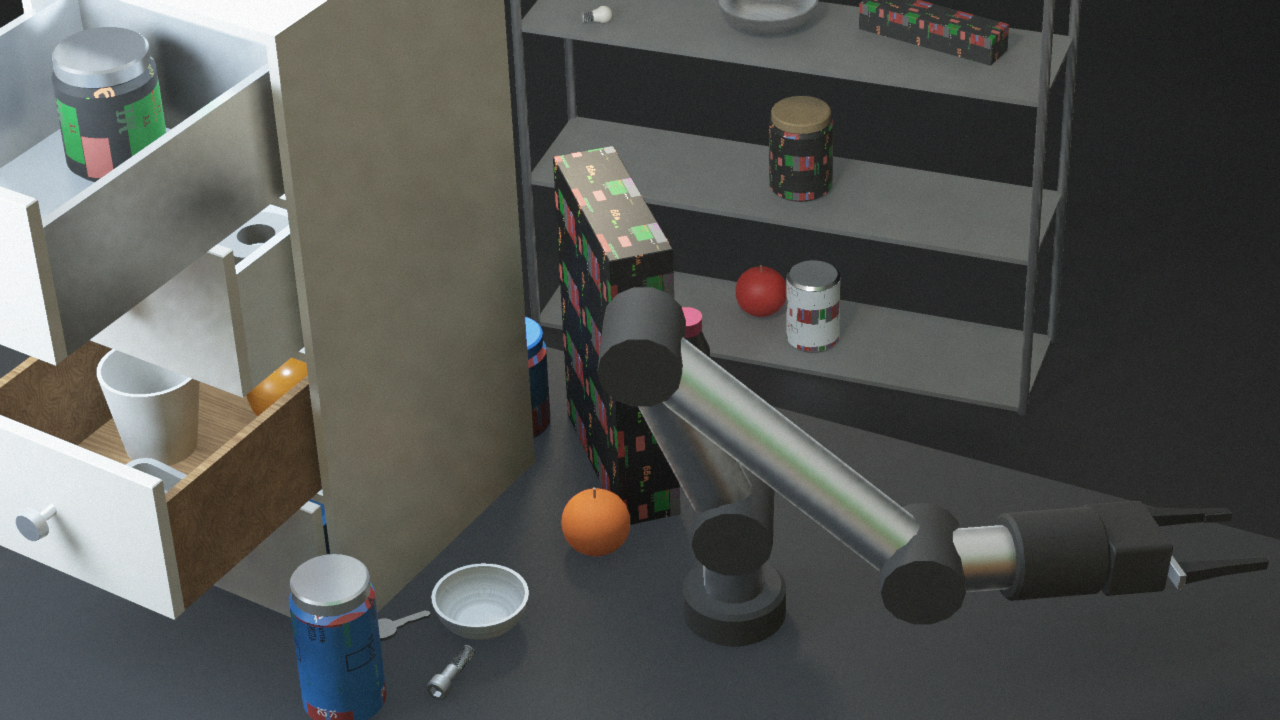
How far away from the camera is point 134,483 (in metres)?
2.009

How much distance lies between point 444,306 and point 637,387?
0.226 metres

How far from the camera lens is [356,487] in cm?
221.9

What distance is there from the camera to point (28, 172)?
207.0 centimetres

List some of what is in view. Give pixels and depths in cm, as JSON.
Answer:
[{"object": "jar", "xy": [105, 99], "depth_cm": 200.4}, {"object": "bolt", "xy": [449, 674], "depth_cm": 222.0}]

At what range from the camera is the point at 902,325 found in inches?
149.65

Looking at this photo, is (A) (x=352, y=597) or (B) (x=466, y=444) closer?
(A) (x=352, y=597)

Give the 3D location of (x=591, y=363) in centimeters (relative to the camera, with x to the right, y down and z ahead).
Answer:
(-4.3, 0.3, 237.7)

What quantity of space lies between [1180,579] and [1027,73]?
138.5cm

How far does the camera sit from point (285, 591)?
227.4 centimetres

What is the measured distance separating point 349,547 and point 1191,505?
155.3 centimetres

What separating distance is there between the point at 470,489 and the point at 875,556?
0.426 metres

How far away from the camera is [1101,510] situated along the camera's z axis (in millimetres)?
2188

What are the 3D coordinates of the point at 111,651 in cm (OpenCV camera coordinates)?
(-44.5, 24.6, 227.7)

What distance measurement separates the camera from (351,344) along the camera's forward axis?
215.0 centimetres

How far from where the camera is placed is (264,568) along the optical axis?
2273mm

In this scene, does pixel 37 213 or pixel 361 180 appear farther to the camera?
pixel 361 180
